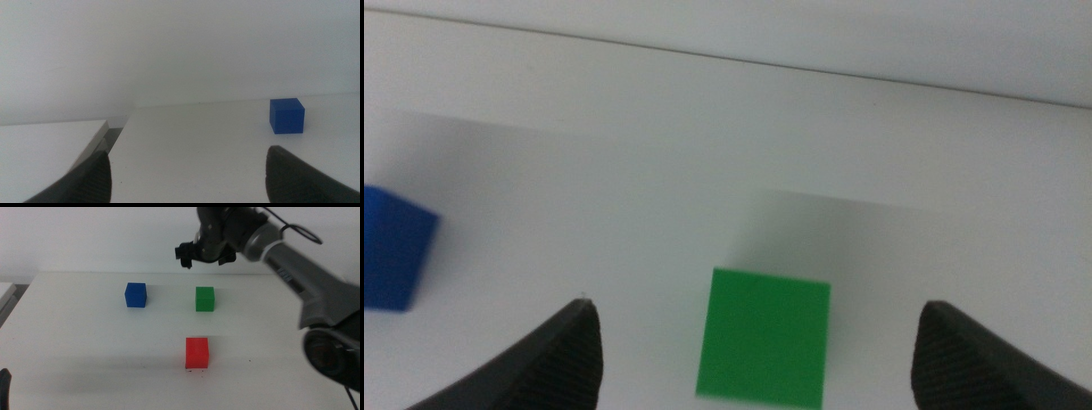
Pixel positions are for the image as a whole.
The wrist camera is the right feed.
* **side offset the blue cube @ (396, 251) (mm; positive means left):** 159
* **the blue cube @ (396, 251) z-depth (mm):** 239
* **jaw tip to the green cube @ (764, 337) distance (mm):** 98
